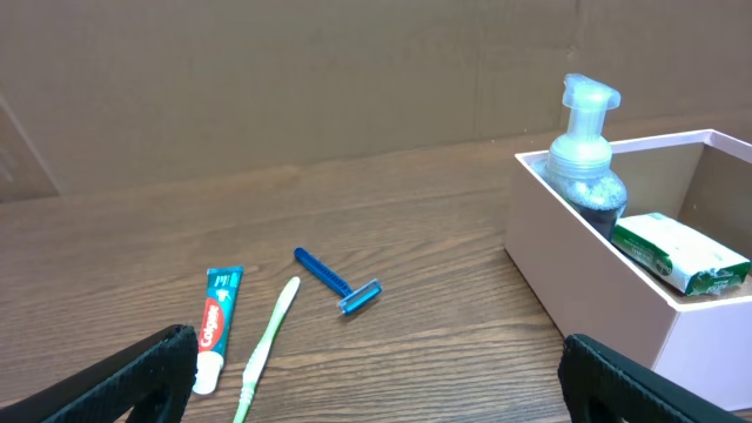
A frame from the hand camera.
Looking through the wrist camera, on which side of the gripper would you find the toothpaste tube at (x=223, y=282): right or left? Answer: left
The toothpaste tube lands on which side, right or left, if the image is flipped top-to-bottom? Answer: left
